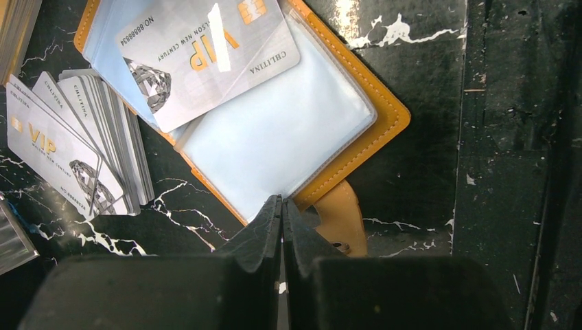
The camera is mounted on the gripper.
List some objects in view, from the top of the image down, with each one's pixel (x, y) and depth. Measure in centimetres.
silver VIP card: [187, 59]; 13.8 cm
silver VIP card: [46, 88]; 17.4 cm
silver VIP card: [86, 106]; 16.8 cm
orange leather card holder: [393, 117]; 11.6 cm
silver VIP card: [38, 137]; 19.1 cm

